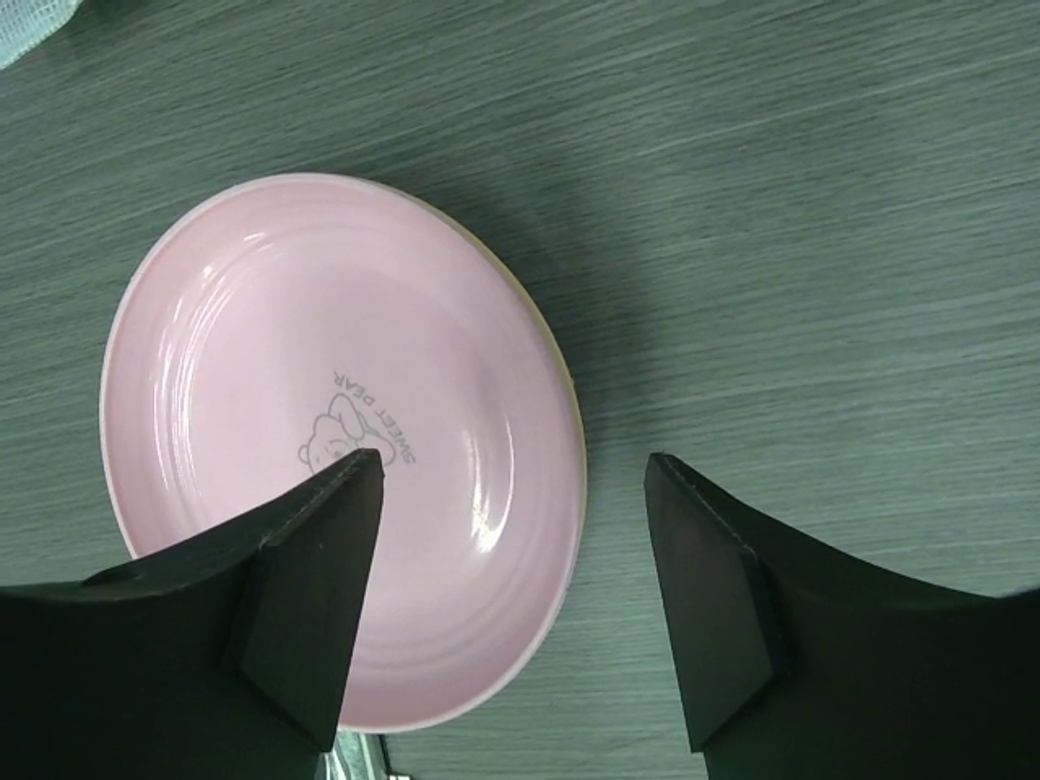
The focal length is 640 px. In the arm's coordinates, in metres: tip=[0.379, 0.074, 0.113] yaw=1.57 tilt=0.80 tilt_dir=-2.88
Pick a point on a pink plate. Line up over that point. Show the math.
Pink plate: pixel (325, 423)
Spot straight below the gripper: (557, 428)
Gap right in the image ≈ -0.097 m
Gap up in the image ≈ -0.006 m
Image right, in the arm's axes = (cos(yaw), sin(yaw)) = (cos(1.57), sin(1.57)) = (0.001, 1.000)
Image up, in the arm's axes = (-sin(yaw), cos(yaw)) = (-1.000, 0.001)
Move = gap right · image right + gap up · image up = -0.097 · (0.001, 1.000) + (-0.006) · (-1.000, 0.001) = (0.006, -0.097) m
Target = tip + move = (0.379, 0.074) + (0.006, -0.097) = (0.385, -0.023) m
Length of the move = √(0.006² + (-0.097)²) = 0.097 m
Already lined up (within 0.02 m)? 0.097 ≥ 0.02, so no
